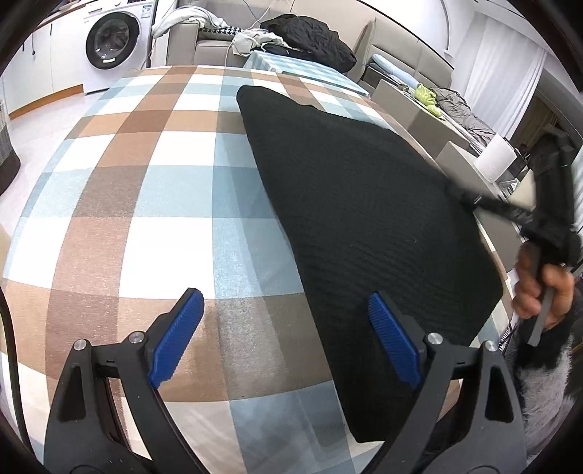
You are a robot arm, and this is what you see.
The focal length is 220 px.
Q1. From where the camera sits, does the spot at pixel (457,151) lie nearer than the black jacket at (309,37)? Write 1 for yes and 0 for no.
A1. 1

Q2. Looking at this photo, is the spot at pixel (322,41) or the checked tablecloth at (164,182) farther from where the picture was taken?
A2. The spot at pixel (322,41)

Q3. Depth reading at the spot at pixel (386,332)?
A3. 9.2 centimetres

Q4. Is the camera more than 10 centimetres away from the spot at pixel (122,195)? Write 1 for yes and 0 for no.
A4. 1

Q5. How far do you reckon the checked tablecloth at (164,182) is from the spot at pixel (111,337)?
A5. 14.6 centimetres

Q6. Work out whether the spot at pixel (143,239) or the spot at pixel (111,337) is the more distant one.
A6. The spot at pixel (143,239)

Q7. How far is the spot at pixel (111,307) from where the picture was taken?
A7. 11.6 centimetres

